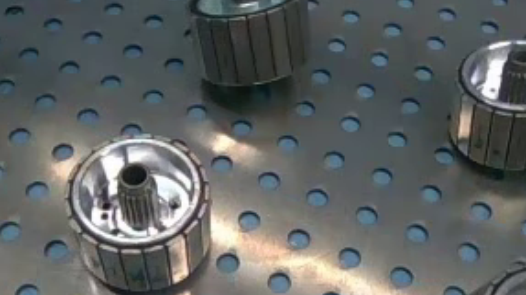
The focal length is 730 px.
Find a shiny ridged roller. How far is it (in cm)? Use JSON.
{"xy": [252, 37], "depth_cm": 22.5}
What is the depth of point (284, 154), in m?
0.24
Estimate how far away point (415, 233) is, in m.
0.22
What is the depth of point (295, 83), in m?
0.25
